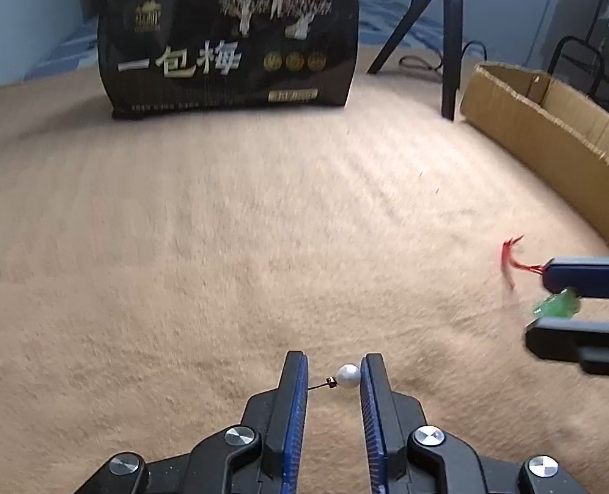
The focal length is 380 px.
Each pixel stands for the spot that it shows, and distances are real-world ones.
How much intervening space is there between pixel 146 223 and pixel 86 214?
0.160ft

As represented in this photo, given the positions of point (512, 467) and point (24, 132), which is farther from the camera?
point (24, 132)

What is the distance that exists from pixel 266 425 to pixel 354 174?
0.701 feet

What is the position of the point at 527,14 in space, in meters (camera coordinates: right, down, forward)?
(1.221, -1.346, 1.549)

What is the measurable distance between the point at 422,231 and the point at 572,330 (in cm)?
13.6

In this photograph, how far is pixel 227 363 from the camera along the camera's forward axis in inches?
6.35

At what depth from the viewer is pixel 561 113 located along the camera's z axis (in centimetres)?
38.9

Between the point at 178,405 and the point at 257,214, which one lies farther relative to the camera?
the point at 257,214

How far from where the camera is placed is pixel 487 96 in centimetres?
32.4

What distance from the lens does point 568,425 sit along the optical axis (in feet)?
0.464

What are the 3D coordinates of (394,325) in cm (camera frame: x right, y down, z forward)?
(4.5, 3.9, 18.2)

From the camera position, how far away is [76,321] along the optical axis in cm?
16.6

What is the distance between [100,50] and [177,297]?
0.248 meters

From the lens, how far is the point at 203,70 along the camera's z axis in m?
0.305

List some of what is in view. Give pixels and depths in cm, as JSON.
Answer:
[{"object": "tripod", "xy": [451, 24], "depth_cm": 33.5}, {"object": "pendant", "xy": [554, 305], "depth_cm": 12.8}, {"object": "black printed bag", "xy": [232, 36], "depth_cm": 29.5}, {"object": "tan blanket", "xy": [206, 249], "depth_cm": 20.8}, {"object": "white pearl earring", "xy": [347, 374], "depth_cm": 14.5}]

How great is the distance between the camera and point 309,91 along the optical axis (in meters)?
0.334

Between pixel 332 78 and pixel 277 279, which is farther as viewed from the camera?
pixel 332 78

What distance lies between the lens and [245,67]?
0.311m
